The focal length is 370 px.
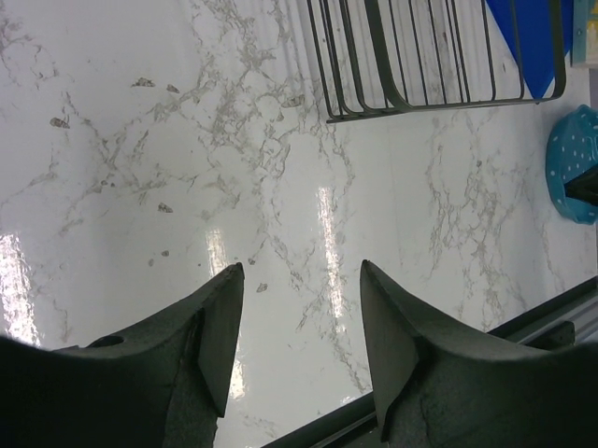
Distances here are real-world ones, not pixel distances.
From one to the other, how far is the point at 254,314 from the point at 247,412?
84 millimetres

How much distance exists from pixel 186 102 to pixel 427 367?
26.8 cm

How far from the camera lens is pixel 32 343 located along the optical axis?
23.1cm

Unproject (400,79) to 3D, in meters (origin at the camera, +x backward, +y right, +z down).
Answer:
(-0.399, 0.105, -0.160)

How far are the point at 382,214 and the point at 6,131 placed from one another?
31.7cm

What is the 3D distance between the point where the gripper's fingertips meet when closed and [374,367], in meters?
0.047

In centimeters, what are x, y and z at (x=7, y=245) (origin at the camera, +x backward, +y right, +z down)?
(-22.3, -18.3, 1.2)

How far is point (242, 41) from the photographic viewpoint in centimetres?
30.2

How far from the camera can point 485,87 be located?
0.482 m

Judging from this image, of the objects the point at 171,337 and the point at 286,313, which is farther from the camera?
the point at 286,313

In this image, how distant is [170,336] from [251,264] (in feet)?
0.768

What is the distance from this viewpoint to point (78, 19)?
0.241 metres

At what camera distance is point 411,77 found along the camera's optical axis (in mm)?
408

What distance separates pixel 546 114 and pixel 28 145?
66.3cm

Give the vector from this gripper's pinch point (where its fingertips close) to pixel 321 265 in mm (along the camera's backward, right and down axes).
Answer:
(-199, 18, 20)

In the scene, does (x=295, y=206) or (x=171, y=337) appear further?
(x=295, y=206)

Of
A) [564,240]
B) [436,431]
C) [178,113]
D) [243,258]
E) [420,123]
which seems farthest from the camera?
[564,240]

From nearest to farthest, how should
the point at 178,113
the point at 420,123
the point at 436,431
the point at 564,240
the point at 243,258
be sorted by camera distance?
the point at 436,431, the point at 178,113, the point at 243,258, the point at 420,123, the point at 564,240

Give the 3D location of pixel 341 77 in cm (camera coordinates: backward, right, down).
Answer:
(-35.6, 3.6, -14.4)

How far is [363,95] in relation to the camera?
349mm

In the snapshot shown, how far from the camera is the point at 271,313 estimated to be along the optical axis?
0.321m

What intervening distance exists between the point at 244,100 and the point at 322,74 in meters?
0.088

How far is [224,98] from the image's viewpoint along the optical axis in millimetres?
295

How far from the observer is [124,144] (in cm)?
25.7

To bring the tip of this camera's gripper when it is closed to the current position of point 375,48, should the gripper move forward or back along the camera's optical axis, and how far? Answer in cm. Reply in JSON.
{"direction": "forward", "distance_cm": 7.9}

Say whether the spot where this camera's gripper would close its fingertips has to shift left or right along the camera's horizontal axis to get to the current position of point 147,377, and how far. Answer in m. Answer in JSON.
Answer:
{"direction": "left", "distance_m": 0.024}

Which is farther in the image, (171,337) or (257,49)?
(257,49)
